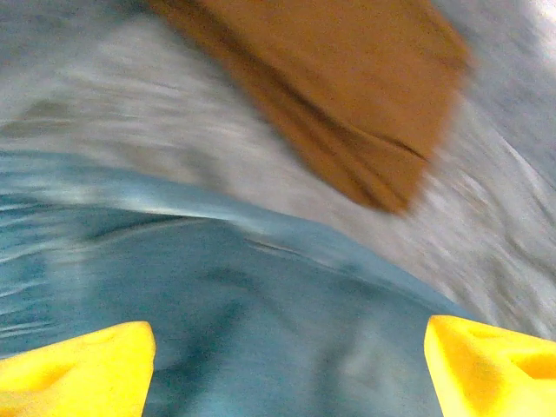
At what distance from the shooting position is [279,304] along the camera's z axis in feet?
1.009

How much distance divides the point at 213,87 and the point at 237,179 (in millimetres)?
96

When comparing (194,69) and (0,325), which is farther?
(194,69)

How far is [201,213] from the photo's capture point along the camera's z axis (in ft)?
0.975

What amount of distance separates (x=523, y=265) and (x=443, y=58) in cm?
28.0

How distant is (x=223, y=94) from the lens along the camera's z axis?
33.8cm

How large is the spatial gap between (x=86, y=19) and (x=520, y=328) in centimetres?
57.5

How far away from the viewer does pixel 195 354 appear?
10.71 inches

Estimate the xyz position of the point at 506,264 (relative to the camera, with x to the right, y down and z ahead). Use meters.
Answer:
(0.281, 0.069, 0.422)

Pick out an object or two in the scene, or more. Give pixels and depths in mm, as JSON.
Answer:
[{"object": "trousers", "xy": [243, 321], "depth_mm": 291}, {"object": "orange-brown garment", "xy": [330, 78], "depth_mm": 331}]

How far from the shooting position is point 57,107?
284 millimetres

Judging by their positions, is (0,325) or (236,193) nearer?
(0,325)

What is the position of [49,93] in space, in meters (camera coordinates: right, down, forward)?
(-0.196, -0.097, 0.284)

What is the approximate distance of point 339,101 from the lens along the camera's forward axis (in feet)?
1.085

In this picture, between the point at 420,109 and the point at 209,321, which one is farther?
the point at 420,109

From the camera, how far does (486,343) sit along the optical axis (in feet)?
0.235

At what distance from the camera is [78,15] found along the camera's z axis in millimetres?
307

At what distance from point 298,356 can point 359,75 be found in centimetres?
27.9
